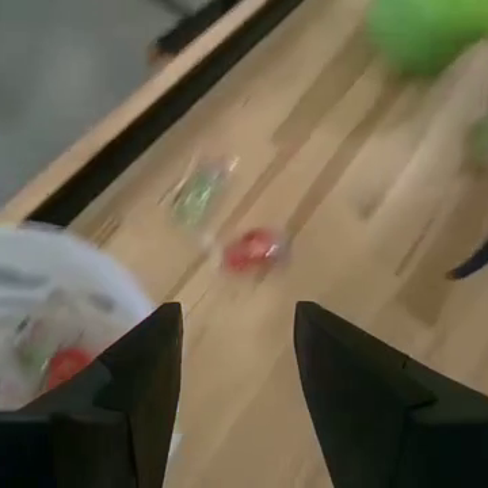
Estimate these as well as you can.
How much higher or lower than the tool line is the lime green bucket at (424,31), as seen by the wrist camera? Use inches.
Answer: up by 4.2 inches
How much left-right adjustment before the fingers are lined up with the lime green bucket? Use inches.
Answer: right by 7.8 inches
